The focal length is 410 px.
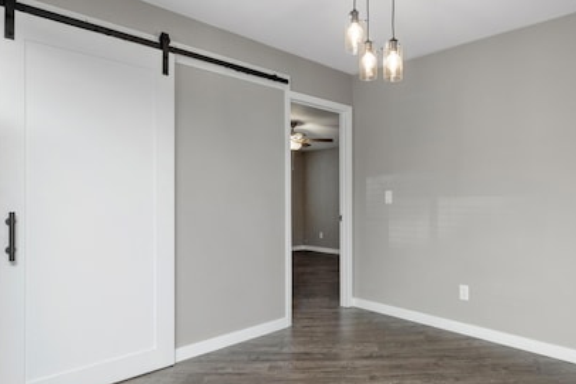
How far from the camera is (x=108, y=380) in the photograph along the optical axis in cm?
283

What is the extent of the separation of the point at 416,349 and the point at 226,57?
2.78 m

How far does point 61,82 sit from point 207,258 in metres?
1.50

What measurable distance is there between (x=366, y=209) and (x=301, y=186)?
18.0ft

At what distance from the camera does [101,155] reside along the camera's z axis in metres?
2.81

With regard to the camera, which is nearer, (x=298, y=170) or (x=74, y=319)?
(x=74, y=319)

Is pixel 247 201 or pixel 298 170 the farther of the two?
pixel 298 170

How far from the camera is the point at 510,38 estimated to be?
308 centimetres

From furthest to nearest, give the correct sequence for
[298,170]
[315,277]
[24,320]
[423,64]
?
[298,170], [315,277], [423,64], [24,320]

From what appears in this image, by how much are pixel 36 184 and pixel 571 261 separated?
3496 millimetres

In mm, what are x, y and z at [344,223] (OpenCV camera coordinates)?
(633, 342, 4435)

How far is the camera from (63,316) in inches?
105

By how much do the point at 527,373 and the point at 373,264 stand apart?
1858mm

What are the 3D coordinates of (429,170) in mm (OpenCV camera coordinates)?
(1331, -200, 3684)

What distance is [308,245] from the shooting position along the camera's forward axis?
9.68 metres

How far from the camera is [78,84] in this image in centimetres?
274

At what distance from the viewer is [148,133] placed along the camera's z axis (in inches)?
118

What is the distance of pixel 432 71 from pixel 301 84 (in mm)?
1234

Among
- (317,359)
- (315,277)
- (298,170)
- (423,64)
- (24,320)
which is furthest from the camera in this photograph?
(298,170)

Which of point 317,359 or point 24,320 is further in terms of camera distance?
point 317,359

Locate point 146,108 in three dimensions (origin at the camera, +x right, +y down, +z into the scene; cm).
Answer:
(-93, -57, 300)

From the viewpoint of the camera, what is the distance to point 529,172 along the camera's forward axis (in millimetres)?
2938

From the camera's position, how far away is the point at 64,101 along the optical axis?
2.68 meters
